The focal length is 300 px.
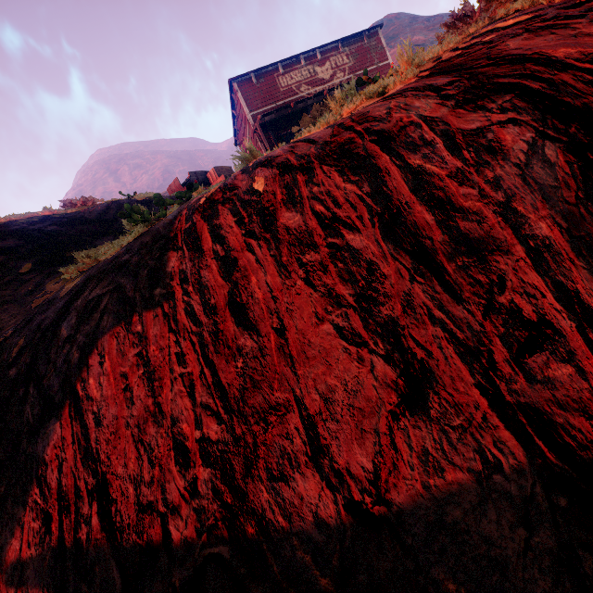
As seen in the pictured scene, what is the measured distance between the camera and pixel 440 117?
7.92ft

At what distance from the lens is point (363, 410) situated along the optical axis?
6.50 feet

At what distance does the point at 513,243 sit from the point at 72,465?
4.12 m

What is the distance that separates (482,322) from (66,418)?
151 inches

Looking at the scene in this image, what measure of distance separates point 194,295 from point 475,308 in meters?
2.30

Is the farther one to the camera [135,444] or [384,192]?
[135,444]

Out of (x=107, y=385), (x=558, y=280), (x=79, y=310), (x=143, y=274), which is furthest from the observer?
(x=79, y=310)

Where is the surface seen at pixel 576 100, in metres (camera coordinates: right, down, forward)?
(2.11, -1.48, 2.23)

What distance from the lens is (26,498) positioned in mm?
2928

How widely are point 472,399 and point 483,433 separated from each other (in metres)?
0.20

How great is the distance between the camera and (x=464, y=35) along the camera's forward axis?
16.8 feet

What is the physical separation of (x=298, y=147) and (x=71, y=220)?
978 centimetres

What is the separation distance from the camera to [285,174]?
2.73 meters

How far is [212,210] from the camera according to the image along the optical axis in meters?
3.08

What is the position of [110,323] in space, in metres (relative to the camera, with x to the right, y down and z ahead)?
(-1.98, 0.29, 3.15)

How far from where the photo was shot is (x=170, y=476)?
2324mm

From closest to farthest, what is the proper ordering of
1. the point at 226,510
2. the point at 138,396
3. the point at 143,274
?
the point at 226,510
the point at 138,396
the point at 143,274

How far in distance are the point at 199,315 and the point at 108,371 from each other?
3.83 feet

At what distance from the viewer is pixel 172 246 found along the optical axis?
10.5 feet

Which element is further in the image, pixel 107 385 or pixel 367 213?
pixel 107 385

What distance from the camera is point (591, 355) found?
180 centimetres

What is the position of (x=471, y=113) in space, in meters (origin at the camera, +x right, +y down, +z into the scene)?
(1.40, -1.47, 2.38)

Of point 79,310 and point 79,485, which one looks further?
point 79,310
